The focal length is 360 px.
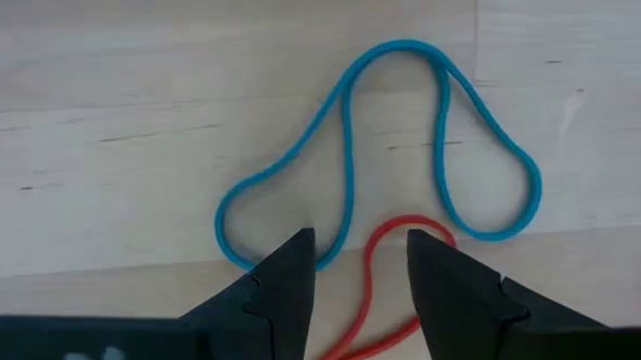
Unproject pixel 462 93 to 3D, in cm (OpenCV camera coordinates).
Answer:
(4.0, -2.5, 10.2)

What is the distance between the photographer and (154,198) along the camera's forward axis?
0.329ft

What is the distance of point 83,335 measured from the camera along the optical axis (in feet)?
0.12

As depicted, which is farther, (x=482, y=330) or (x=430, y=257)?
(x=430, y=257)

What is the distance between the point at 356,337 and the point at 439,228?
0.04m

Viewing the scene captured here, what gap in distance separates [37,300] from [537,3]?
0.17 metres

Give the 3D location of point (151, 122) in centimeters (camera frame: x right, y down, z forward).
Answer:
(-4.5, -1.6, 9.6)

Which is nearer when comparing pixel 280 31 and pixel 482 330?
pixel 482 330

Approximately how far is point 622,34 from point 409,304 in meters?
0.10

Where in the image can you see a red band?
(375,302)

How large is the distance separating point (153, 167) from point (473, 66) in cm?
9.4

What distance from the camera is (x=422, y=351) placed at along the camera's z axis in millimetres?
120

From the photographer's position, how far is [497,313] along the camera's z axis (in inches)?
2.34

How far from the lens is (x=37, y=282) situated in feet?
0.34

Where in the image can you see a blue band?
(348, 162)

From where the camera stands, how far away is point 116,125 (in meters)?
0.10

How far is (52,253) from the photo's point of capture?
10.1 centimetres

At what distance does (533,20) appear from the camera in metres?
0.10
